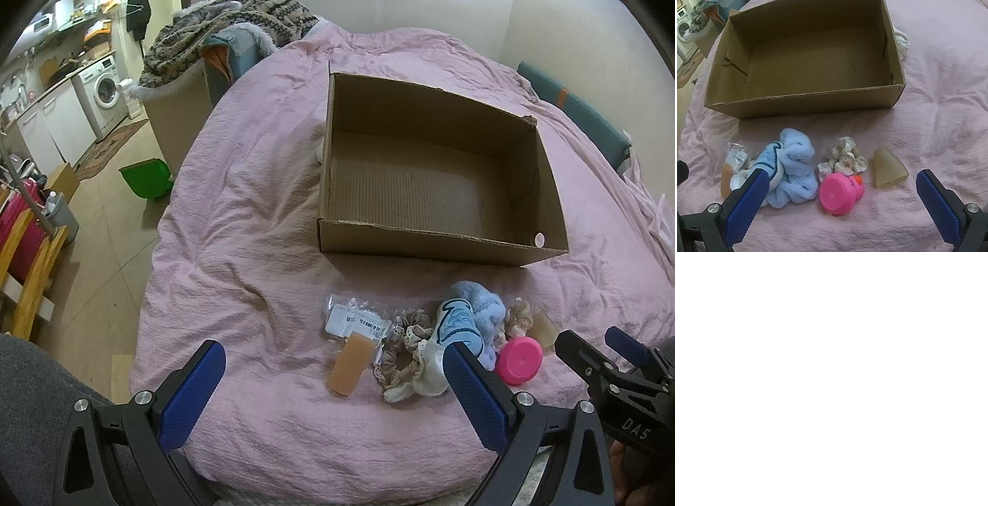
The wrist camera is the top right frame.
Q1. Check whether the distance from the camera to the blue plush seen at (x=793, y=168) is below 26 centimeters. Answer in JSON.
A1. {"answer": true}

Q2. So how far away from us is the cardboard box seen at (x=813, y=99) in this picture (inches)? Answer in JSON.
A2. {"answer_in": 8.2}

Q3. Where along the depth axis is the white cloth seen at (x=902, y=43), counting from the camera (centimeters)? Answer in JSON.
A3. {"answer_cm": 29.8}

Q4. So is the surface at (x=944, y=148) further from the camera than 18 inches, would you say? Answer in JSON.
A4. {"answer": false}

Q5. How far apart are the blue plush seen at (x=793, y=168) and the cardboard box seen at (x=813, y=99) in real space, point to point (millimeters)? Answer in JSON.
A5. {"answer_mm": 84}

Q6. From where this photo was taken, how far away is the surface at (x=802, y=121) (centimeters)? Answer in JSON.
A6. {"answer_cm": 27.3}

